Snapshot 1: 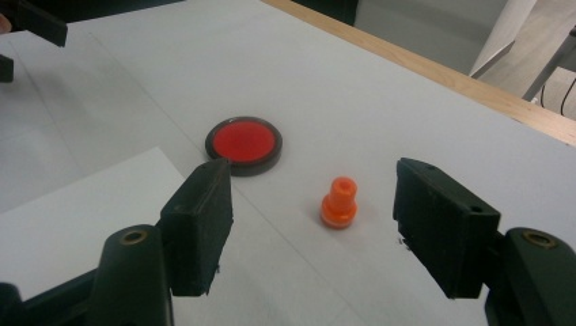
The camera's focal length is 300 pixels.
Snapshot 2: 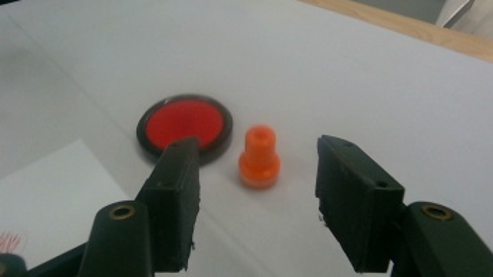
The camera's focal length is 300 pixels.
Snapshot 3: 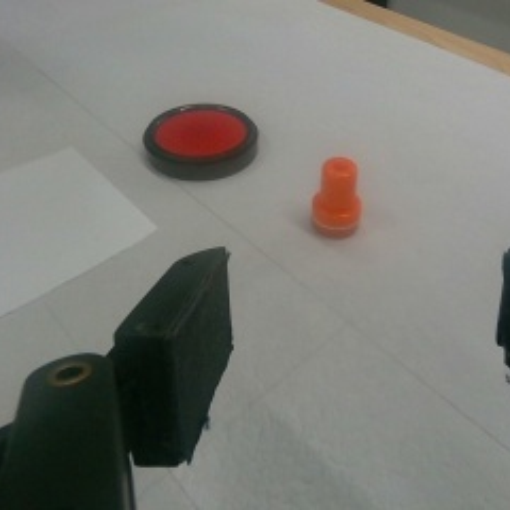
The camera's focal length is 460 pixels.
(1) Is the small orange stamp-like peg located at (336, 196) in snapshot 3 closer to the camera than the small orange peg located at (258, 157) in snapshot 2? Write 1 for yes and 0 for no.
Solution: 0
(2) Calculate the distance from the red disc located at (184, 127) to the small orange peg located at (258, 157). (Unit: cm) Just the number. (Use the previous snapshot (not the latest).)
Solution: 6.5
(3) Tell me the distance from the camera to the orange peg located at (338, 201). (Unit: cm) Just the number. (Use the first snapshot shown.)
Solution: 20.5
